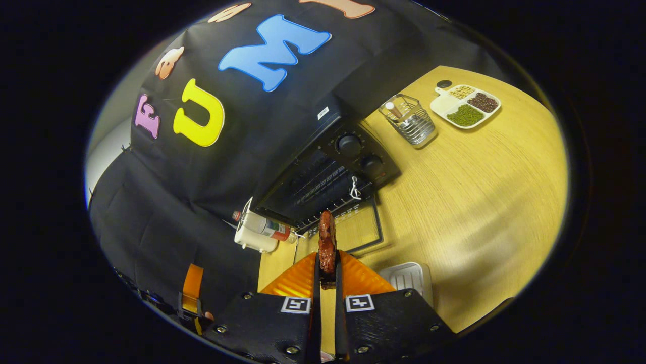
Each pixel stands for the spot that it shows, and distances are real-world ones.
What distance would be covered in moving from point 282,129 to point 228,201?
0.58 m

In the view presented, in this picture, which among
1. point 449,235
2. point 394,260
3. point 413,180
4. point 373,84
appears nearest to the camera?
point 449,235

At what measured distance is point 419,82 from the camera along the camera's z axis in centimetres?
37.6

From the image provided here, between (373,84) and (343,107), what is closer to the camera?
(343,107)

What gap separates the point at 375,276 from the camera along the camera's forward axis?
0.296 feet

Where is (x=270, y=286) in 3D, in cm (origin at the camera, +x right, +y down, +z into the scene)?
(-3.4, 7.1, 7.8)

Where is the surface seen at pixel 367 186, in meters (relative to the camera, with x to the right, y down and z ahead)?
(0.084, 0.002, 0.319)

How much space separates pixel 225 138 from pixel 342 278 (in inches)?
28.83

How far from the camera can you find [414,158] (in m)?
0.29

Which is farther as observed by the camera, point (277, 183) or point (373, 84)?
point (373, 84)

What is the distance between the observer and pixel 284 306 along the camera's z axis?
0.183 feet

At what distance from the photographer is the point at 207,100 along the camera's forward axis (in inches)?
16.87

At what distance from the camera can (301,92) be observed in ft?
1.53

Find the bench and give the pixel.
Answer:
(469,192)

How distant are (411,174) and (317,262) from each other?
26.0cm

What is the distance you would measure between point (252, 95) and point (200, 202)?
0.81 m

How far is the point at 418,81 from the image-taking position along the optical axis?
15.09 inches

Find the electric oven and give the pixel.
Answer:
(328, 172)

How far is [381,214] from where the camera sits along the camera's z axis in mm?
295
